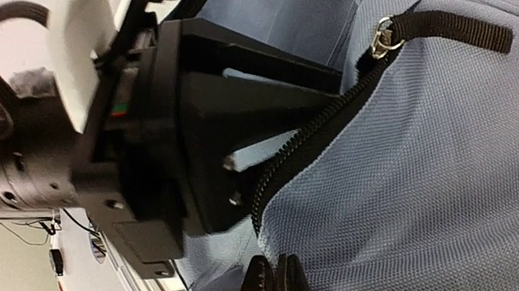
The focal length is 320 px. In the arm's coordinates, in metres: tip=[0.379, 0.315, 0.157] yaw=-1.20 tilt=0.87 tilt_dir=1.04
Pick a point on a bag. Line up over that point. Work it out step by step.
Bag: at (430, 209)
Where the gripper would land: (318, 252)
Gap right in the image ≈ 0.037 m
Gap up in the image ≈ 0.015 m
Image right, in the arm's axes = (cos(yaw), sin(yaw)) = (cos(-1.20), sin(-1.20)) = (0.362, -0.932)
Image up, in the arm's axes = (-sin(yaw), cos(yaw)) = (0.932, 0.362)
Move = gap right * image right + gap up * image up = 0.037 * (0.362, -0.932) + 0.015 * (0.932, 0.362) = (0.027, -0.029) m
Goal = tip + move = (0.379, 0.315) + (0.027, -0.029) = (0.406, 0.286) m
Distance to move = sqrt(0.027^2 + (-0.029)^2) = 0.040 m
Lined up already (within 0.02 m)? 0.040 >= 0.02, so no
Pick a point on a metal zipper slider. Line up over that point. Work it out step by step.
Metal zipper slider: at (382, 45)
Where the gripper would land: (318, 252)
Gap right in the image ≈ 0.023 m
Gap up in the image ≈ 0.077 m
Image right, in the arm's axes = (cos(yaw), sin(yaw)) = (cos(-1.20), sin(-1.20)) = (0.362, -0.932)
Image up, in the arm's axes = (-sin(yaw), cos(yaw)) = (0.932, 0.362)
Move = gap right * image right + gap up * image up = 0.023 * (0.362, -0.932) + 0.077 * (0.932, 0.362) = (0.080, 0.006) m
Goal = tip + move = (0.379, 0.315) + (0.080, 0.006) = (0.459, 0.321) m
Distance to move = sqrt(0.080^2 + 0.006^2) = 0.080 m
Lined up already (within 0.02 m)? 0.080 >= 0.02, so no
